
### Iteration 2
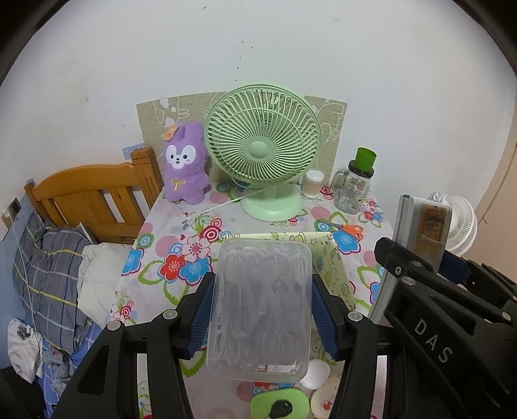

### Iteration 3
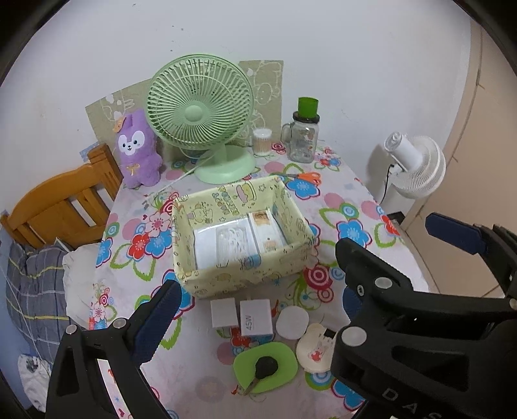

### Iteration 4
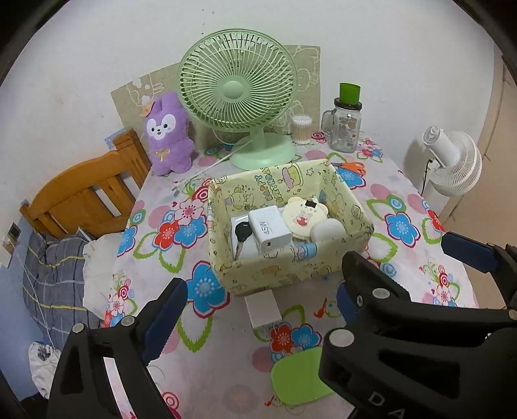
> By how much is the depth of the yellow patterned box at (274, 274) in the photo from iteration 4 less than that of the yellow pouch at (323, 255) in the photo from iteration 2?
127mm
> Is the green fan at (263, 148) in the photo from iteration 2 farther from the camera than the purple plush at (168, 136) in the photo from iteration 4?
no
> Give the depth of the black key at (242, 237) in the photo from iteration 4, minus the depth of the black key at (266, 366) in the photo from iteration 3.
99mm
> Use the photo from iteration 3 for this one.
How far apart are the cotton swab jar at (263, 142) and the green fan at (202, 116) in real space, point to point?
250mm
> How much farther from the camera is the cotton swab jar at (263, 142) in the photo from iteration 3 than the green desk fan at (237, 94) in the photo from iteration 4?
256mm
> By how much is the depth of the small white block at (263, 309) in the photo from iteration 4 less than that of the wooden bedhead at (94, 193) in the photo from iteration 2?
335mm
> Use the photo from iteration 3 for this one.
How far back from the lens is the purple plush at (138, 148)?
425mm
